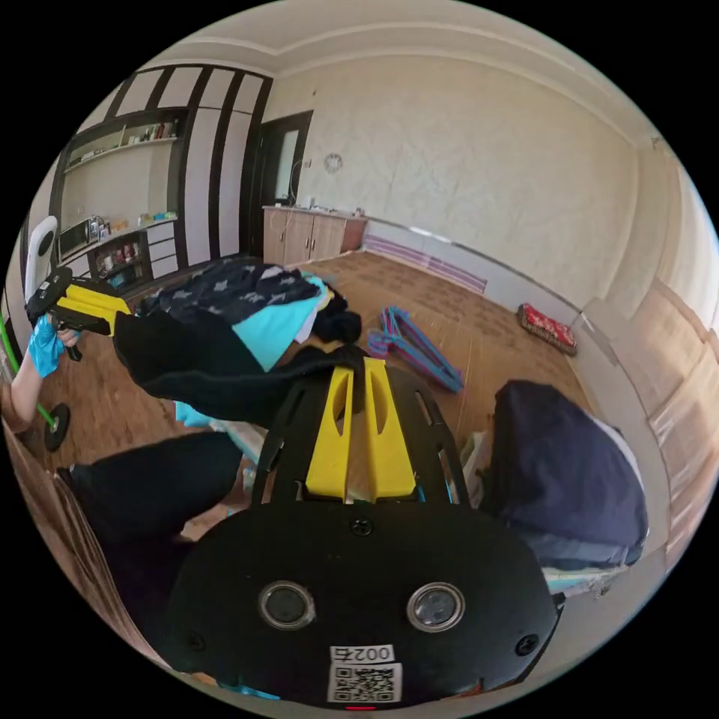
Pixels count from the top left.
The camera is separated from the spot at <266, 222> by 88 in.
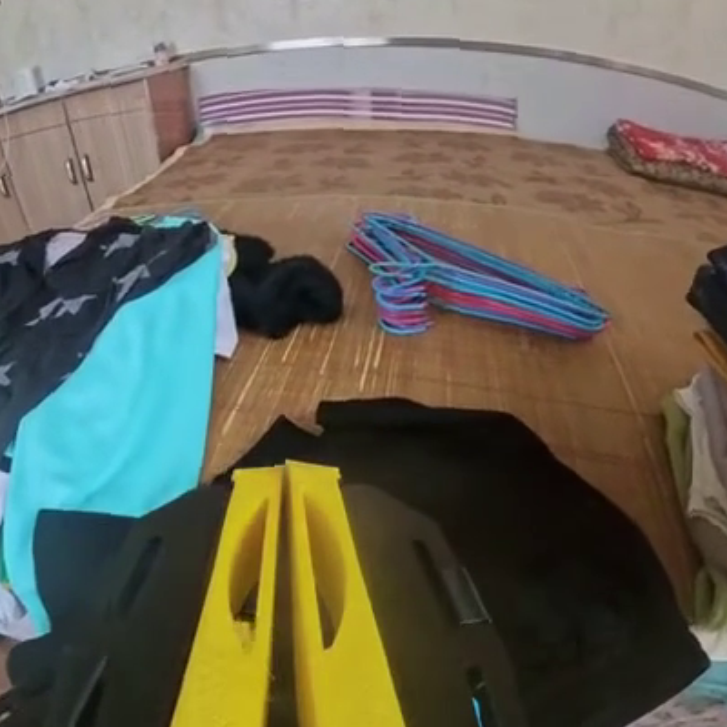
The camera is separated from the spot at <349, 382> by 29 in.
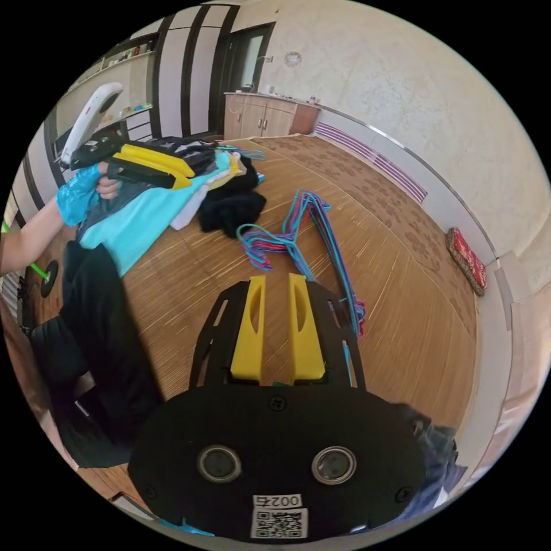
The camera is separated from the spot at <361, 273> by 20 in.
